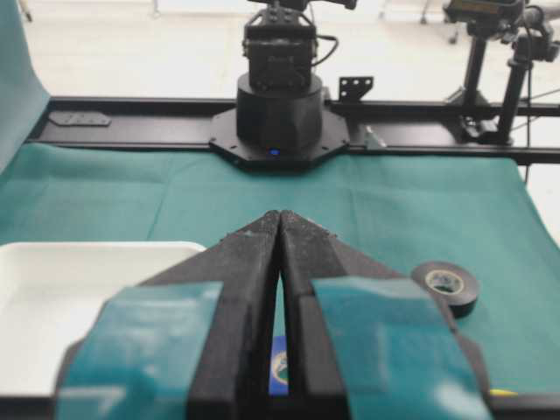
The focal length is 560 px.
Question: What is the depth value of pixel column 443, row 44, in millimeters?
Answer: about 3713 mm

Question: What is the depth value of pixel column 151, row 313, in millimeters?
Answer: about 66 mm

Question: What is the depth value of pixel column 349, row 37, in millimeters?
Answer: about 3829 mm

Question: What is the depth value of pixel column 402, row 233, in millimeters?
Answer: about 153 mm

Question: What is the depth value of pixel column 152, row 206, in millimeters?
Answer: about 698 mm

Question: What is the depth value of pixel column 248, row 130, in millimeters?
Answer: about 773 mm

